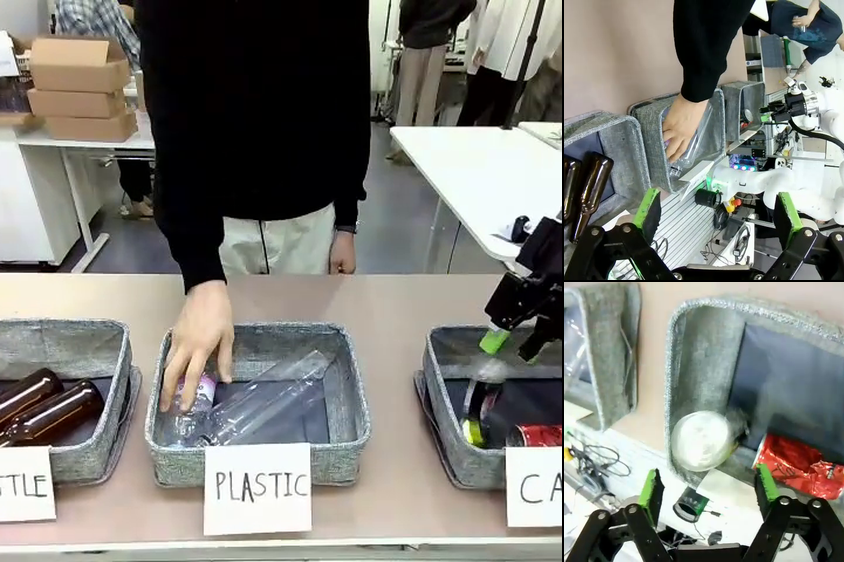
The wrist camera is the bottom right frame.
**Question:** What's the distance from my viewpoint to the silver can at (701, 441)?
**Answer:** The silver can at (701, 441) sits about 22.7 centimetres away.

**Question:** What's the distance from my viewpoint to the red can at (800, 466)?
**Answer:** The red can at (800, 466) sits about 22.6 centimetres away.

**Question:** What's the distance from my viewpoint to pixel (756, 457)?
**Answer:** Pixel (756, 457) sits about 24.3 centimetres away.

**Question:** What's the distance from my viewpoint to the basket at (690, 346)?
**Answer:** The basket at (690, 346) sits about 20.2 centimetres away.

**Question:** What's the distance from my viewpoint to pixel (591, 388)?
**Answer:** Pixel (591, 388) sits about 37.9 centimetres away.

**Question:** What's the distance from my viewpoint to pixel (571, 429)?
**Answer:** Pixel (571, 429) sits about 71.9 centimetres away.

